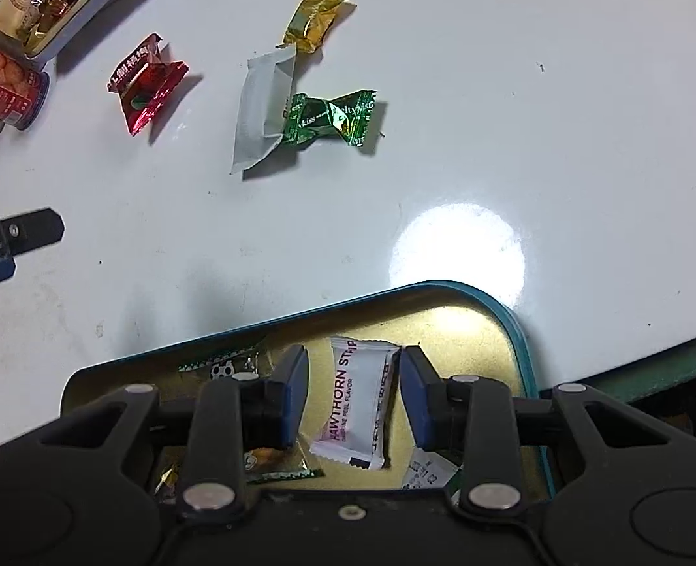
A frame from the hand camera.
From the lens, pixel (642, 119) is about 19.6 cm away.
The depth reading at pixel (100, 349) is 33.4 cm.
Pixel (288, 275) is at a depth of 27.0 cm.
